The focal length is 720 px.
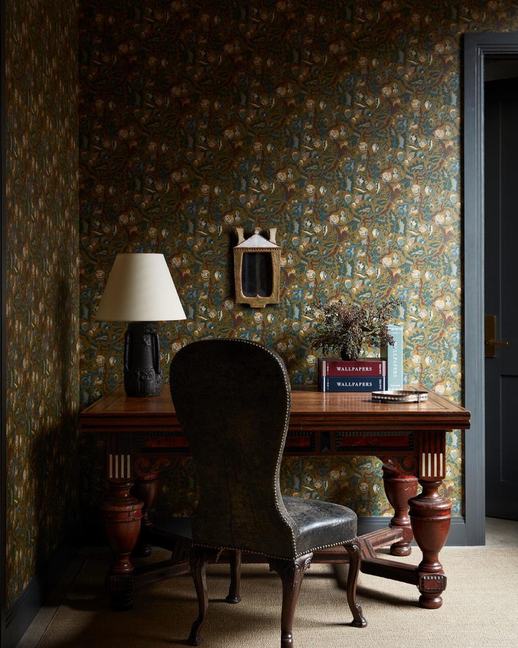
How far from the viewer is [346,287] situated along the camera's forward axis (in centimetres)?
367

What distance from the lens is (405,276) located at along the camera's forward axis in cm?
367

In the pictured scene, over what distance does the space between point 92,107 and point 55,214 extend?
0.74 m

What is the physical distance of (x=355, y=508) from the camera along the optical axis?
3699 millimetres

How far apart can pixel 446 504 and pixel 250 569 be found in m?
1.00

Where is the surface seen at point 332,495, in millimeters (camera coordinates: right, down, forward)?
(377, 878, 3692)

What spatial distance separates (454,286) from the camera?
367cm

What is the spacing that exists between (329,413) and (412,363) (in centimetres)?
98

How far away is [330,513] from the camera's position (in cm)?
262

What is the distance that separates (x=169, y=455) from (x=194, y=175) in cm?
147

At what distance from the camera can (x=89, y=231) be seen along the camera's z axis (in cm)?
363

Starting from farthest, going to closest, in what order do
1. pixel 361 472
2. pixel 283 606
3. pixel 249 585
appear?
pixel 361 472 → pixel 249 585 → pixel 283 606

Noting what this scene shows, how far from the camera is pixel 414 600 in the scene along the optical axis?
2.98 metres

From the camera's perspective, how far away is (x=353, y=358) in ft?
11.0

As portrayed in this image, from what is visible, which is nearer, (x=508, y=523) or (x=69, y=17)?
(x=69, y=17)

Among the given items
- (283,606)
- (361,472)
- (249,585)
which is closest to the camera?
(283,606)

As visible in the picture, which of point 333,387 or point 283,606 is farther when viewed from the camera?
point 333,387

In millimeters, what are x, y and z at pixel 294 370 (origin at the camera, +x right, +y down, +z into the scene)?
(179, 236, 3673)

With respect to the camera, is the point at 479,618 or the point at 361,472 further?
the point at 361,472

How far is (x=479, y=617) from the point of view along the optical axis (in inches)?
111

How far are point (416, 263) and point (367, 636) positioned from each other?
182 centimetres

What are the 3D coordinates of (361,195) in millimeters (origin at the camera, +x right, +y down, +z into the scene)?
(518, -652, 3653)

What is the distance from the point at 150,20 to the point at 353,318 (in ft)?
5.92
